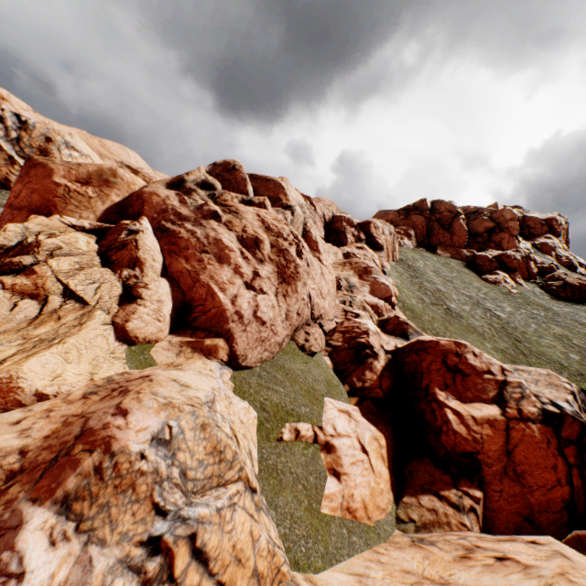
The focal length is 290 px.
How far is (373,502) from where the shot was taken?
873cm

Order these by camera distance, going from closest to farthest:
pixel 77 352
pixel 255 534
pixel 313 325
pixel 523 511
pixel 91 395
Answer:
1. pixel 255 534
2. pixel 91 395
3. pixel 77 352
4. pixel 523 511
5. pixel 313 325

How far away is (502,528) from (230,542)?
9.89 meters

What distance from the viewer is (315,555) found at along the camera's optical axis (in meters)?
6.96

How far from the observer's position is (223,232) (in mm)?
12227

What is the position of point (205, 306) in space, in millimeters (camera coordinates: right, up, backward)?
(-3117, -473, -10445)

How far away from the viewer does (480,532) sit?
8.80 metres

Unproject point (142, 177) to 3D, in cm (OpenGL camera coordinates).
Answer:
(-3798, 2920, -7388)

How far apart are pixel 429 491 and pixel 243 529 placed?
731 cm

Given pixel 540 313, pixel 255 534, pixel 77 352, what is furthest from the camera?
pixel 540 313

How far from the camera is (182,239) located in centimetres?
1148

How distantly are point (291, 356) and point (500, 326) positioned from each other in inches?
1355

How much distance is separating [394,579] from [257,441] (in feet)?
14.2

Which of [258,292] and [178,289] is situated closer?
[178,289]

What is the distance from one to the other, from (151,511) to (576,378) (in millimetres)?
38618

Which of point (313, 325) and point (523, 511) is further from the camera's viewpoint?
point (313, 325)

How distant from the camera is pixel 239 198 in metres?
14.9

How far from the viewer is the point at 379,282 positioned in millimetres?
26531

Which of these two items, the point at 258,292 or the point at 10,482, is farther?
the point at 258,292

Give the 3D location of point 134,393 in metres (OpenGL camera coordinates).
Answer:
(-3.10, -1.96, -5.73)

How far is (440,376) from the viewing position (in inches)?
480

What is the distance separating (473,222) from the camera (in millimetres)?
66438

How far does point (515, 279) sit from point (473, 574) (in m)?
58.1
